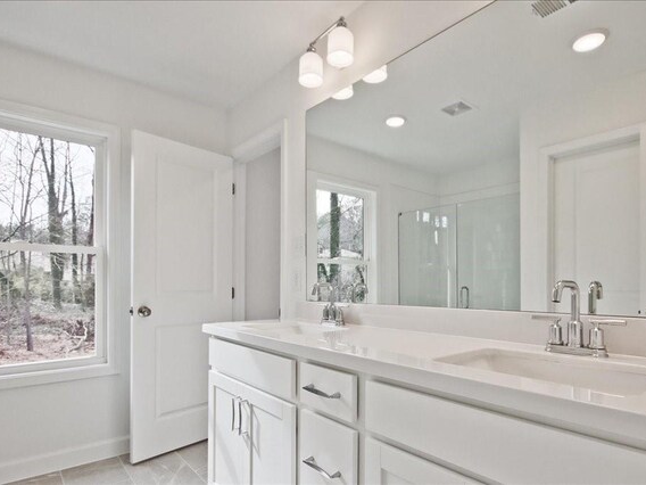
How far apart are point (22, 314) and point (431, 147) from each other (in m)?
2.45

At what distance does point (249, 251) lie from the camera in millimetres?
3205

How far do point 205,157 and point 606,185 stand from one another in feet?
7.96

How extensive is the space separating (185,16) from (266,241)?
173cm

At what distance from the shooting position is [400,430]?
96cm

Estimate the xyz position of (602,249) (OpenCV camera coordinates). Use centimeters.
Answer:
(79, 2, 112)

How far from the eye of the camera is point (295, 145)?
238 centimetres

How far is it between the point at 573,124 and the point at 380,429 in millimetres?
1053

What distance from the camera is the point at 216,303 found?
2882 millimetres

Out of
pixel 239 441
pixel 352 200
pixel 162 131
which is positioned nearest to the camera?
pixel 239 441

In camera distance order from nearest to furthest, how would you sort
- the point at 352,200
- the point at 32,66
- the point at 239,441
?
1. the point at 239,441
2. the point at 352,200
3. the point at 32,66

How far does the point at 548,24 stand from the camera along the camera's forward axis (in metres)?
1.28

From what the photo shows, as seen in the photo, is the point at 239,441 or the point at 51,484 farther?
the point at 51,484

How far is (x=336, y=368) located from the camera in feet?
3.88

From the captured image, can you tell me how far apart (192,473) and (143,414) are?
471mm

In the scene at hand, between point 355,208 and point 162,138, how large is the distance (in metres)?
1.46

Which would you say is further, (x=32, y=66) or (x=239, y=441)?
(x=32, y=66)

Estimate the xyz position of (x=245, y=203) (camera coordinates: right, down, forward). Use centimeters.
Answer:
(-60, -30, 315)

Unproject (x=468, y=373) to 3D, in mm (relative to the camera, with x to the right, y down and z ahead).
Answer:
(306, 276, 841)

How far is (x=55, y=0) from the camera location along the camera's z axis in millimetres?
1946

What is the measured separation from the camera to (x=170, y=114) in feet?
9.56

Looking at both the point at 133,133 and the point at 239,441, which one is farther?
the point at 133,133

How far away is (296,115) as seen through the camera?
7.82 ft
